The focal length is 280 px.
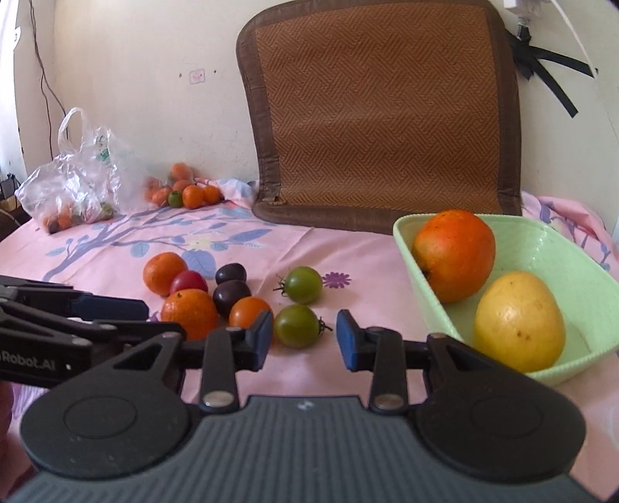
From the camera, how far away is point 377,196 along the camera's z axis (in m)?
0.382

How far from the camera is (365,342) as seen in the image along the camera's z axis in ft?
0.322

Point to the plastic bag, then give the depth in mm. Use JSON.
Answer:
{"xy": [73, 185], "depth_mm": 408}

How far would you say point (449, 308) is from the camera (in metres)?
0.195

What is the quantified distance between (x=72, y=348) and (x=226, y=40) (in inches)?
18.48

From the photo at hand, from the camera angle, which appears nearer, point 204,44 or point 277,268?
point 277,268

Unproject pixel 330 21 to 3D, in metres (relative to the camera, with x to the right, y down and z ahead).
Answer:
(0.036, -0.301, 0.297)

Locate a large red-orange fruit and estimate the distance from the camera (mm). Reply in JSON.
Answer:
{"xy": [455, 255], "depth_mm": 168}

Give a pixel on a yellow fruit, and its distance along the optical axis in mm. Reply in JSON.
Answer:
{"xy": [518, 321], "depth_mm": 111}

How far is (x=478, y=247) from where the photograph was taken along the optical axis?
0.167 m

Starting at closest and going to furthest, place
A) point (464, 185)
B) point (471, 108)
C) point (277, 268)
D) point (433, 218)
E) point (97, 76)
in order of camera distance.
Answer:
point (433, 218), point (277, 268), point (471, 108), point (464, 185), point (97, 76)

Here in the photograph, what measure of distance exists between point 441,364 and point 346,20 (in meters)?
0.398

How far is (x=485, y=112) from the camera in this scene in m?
0.284

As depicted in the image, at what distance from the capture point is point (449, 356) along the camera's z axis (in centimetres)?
7.3

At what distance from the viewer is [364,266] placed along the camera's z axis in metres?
0.260

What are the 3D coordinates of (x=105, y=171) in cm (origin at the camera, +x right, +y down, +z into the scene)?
(-36.1, -13.9, 42.4)

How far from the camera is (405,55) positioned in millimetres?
291

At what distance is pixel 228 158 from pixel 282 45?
216 mm

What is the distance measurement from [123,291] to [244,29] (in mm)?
395

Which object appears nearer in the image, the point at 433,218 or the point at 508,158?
the point at 433,218
